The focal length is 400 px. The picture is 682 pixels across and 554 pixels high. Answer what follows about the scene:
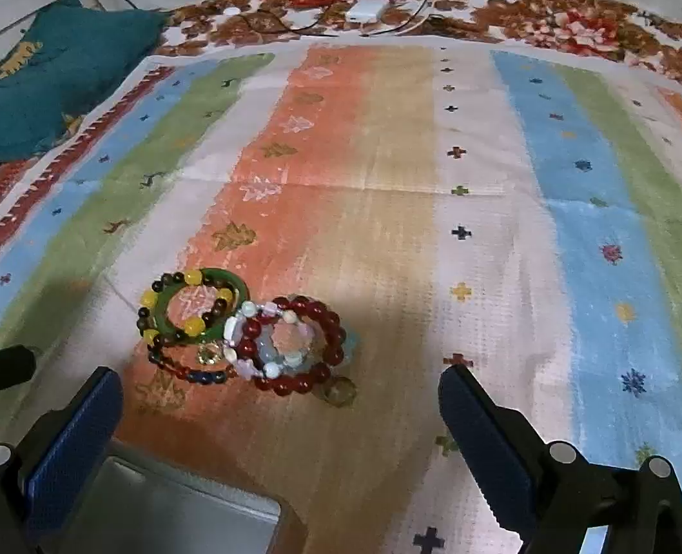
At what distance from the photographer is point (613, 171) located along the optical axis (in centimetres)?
35.3

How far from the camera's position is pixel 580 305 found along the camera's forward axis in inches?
10.17

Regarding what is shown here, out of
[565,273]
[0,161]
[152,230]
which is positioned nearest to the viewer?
[565,273]

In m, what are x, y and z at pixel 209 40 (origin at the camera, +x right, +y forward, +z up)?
(-0.280, 0.743, 0.535)

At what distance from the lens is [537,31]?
24.32 inches

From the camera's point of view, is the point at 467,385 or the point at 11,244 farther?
the point at 11,244

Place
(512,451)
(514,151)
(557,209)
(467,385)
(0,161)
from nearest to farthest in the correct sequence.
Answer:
(512,451), (467,385), (557,209), (514,151), (0,161)

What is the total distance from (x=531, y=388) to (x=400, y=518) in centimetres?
11.1

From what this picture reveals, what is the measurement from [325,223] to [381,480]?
0.705ft

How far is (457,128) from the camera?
42.3cm

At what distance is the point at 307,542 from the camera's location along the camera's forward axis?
179mm

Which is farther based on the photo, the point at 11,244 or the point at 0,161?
the point at 0,161

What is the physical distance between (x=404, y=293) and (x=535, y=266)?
0.357 feet

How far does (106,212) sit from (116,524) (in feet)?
1.092

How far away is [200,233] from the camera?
0.345m

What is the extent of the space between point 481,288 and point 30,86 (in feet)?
2.785

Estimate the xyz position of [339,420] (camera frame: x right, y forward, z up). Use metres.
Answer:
(0.001, 0.228, -0.086)

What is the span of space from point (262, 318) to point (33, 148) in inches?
23.35

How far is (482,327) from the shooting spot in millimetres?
259

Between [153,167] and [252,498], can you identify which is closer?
[252,498]

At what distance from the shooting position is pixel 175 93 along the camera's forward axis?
58.5 centimetres

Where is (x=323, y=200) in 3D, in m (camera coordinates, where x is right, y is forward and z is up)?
(-0.016, 0.360, 0.070)

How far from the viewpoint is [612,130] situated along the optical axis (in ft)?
1.330
